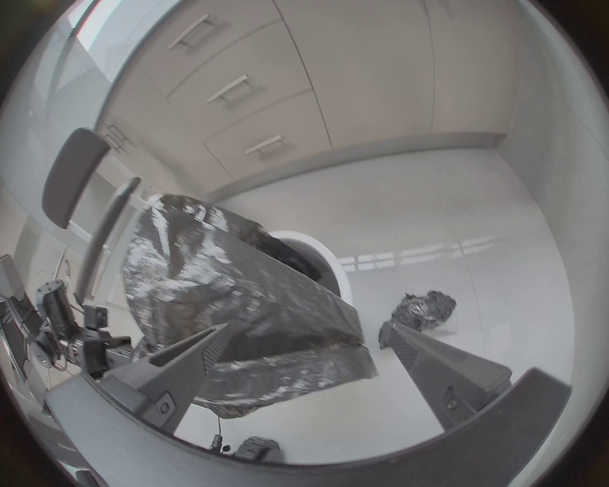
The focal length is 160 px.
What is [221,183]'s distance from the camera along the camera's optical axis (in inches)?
27.93

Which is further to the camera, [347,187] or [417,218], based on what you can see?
[347,187]

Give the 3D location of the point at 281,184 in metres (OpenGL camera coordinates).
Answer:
(-0.109, 0.278, -0.738)

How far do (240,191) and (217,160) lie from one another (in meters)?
0.250

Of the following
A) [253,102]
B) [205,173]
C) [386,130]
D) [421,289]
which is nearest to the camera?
[421,289]

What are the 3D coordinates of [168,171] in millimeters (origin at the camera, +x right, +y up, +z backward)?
(-659, 351, -611)

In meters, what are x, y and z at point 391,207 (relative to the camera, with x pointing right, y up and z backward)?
(0.278, 0.117, -0.484)

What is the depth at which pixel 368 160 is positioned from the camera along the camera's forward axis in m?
0.613

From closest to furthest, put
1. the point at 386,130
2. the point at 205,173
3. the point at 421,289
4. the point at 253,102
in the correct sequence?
the point at 421,289 → the point at 253,102 → the point at 386,130 → the point at 205,173

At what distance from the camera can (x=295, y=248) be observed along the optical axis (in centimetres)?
26.8

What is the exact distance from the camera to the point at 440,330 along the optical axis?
29.1 cm

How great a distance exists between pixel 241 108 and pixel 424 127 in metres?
0.617

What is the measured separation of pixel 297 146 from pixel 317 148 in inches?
2.79

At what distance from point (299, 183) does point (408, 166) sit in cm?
45.0

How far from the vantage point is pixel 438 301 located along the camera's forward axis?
0.876ft

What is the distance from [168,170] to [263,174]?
1.557ft

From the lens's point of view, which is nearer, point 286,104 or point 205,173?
point 286,104

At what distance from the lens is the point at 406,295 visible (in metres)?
0.335

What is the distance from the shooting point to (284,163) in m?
0.670

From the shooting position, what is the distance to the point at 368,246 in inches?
17.97

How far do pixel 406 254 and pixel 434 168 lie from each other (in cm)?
38.2

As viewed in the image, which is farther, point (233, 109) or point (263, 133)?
point (263, 133)

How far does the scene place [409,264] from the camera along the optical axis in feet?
1.279
